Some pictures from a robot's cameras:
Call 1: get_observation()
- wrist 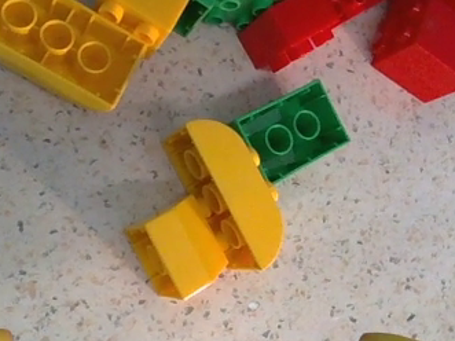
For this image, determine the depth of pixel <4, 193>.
20.1 centimetres
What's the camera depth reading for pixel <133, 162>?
22.4 centimetres
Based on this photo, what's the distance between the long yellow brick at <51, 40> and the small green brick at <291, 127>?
10.5 centimetres
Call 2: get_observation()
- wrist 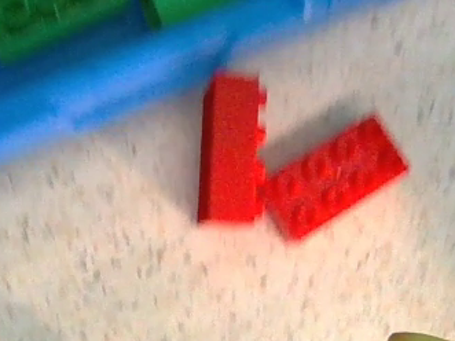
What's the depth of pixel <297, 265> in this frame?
25.1 centimetres
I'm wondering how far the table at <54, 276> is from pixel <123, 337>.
4.0 centimetres
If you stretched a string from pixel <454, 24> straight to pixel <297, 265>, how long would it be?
15.1 centimetres
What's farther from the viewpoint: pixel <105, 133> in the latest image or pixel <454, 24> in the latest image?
Pixel <454, 24> in the latest image
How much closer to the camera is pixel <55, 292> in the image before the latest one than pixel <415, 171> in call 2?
6.6 centimetres
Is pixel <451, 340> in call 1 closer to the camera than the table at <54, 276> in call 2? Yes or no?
No
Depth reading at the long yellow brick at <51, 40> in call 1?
20.0 centimetres
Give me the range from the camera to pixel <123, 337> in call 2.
23.0 centimetres
